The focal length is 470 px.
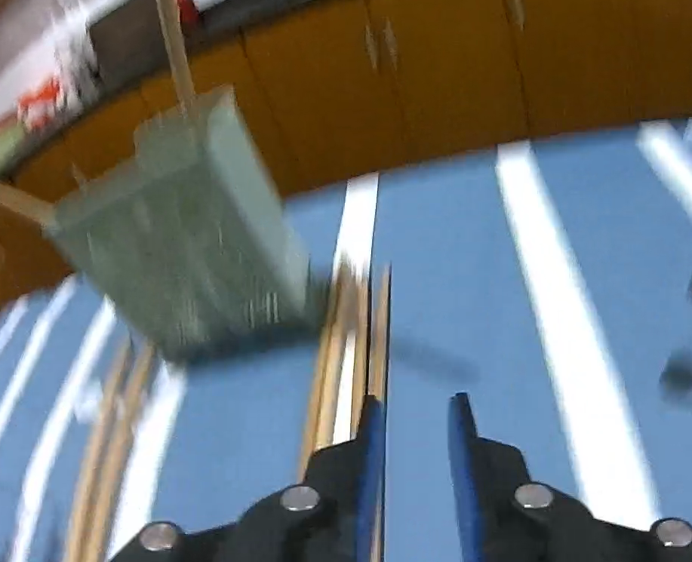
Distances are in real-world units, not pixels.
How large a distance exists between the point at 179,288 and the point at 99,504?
0.154 metres

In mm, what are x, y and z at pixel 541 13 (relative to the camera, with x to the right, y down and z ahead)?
(537, -794, 1102)

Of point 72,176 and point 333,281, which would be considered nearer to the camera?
point 333,281

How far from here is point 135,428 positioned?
294 mm

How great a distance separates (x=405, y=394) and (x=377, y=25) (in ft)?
4.027

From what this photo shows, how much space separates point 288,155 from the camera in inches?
57.72

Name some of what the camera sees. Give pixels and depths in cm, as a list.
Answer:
- holder (192, 243): 24.5 cm

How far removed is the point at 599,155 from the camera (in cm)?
33.3

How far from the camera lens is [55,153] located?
4.729 feet

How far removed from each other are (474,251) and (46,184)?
1.809m

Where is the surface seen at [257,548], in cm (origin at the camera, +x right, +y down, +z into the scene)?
(-1.6, 4.2, 6.5)

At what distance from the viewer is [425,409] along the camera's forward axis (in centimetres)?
22.6

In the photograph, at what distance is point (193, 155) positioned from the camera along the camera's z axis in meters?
0.206

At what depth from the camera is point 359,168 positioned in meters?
1.493

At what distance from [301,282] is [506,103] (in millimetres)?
1270

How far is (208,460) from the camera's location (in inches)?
9.94

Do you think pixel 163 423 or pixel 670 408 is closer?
pixel 670 408

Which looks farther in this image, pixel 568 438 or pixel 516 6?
pixel 516 6
